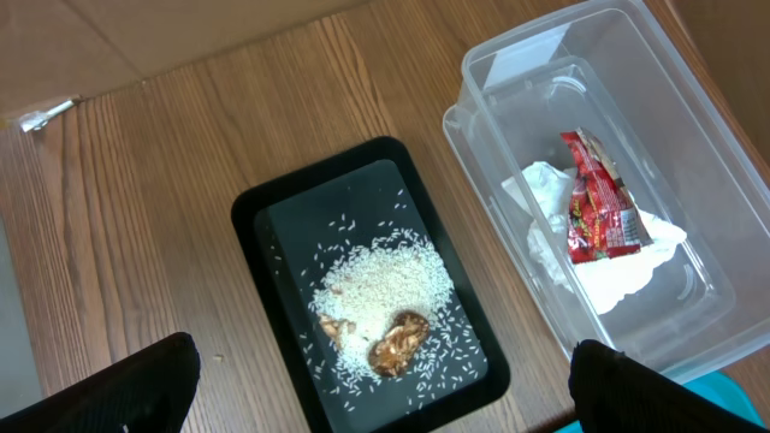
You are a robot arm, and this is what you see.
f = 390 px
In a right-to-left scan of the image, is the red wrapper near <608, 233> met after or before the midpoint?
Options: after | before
before
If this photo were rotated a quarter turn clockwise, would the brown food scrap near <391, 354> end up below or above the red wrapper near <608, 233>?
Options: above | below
above
